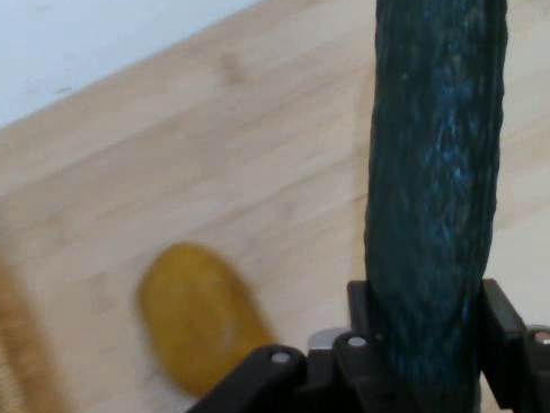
Operator: So how far away from us is the cucumber @ (435, 157) in this picture?
Robot: It's 153 mm away.
Operator: From where this photo was taken, how far away is the board @ (276, 147)?
Robot: 403 mm from the camera.
Operator: Depth estimate for the spot at (124, 219), please.
Robot: Close to 416 mm.
